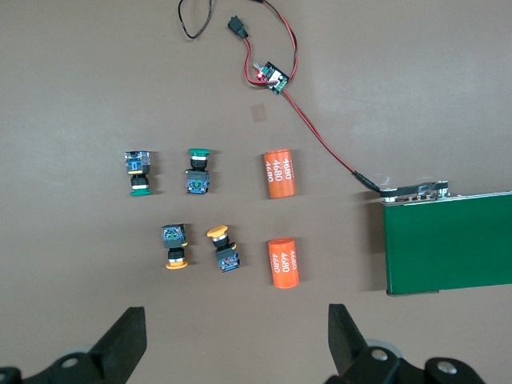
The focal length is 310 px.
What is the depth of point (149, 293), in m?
0.593
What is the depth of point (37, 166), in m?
0.569
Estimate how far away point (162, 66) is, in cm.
54.2
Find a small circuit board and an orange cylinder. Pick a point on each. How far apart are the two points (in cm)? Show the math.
Small circuit board: pixel (270, 74), depth ≈ 53.1 cm
Orange cylinder: pixel (282, 248), depth ≈ 53.3 cm
Gap across the image ≈ 30.0 cm
Depth gap = 53.3 − 53.1 = 0.2 cm
Distance = √(gap across the image² + depth gap²) = √(30.0² + 0.2²) = 30.0 cm
